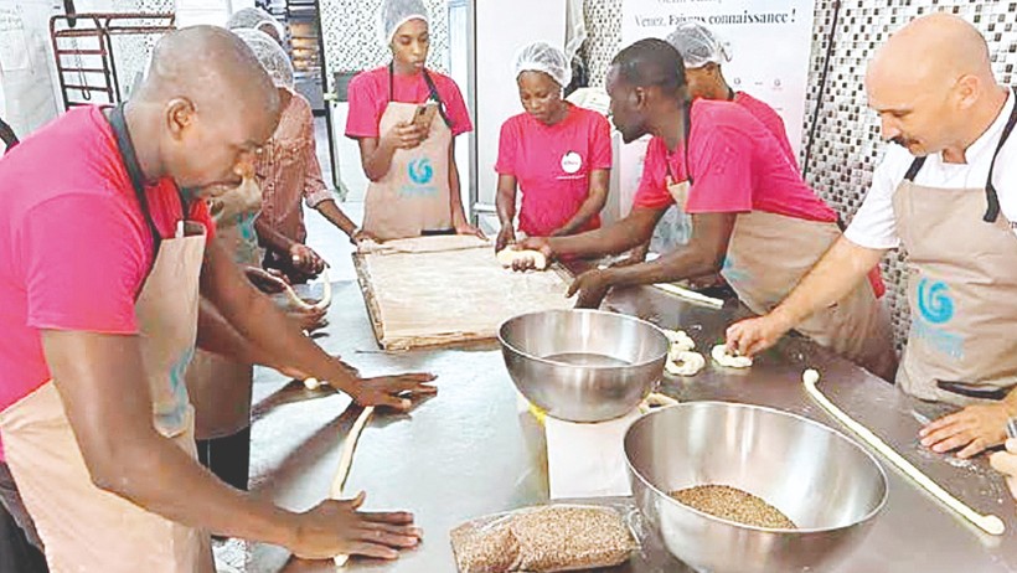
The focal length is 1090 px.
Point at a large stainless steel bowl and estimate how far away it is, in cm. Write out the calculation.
Location: (583, 361)
Opposite edges: (502, 354), (662, 368)
Span in the image = √((662 - 502)² + (368 - 354)²) = 161 px
True span ≈ 28.0 cm
Distance from the camera = focal length × true span / span in the image = 1090 × 28.0 / 161 = 189.6 cm
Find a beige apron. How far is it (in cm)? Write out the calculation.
Location: (786, 264)
Opposite edges: (667, 168), (896, 366)
Span in the image = √((896 - 667)² + (366 - 168)²) = 303 px
True span ≈ 73.5 cm
Distance from the camera = focal length × true span / span in the image = 1090 × 73.5 / 303 = 264.4 cm
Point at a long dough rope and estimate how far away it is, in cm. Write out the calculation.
Location: (901, 463)
Opposite edges: (801, 378), (1000, 535)
Span in the image = √((1000 - 801)² + (535 - 378)²) = 253 px
True span ≈ 40.5 cm
Distance from the camera = focal length × true span / span in the image = 1090 × 40.5 / 253 = 174.5 cm
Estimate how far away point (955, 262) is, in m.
2.066
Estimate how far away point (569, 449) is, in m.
1.769
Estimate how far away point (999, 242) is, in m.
1.998
